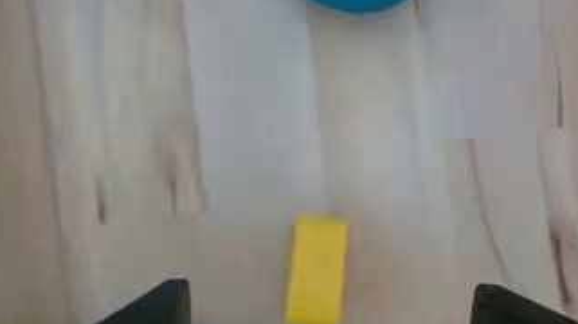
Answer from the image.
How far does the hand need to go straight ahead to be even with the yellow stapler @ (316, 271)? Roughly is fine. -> Roughly 7 centimeters.
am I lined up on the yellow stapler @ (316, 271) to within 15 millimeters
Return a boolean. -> False
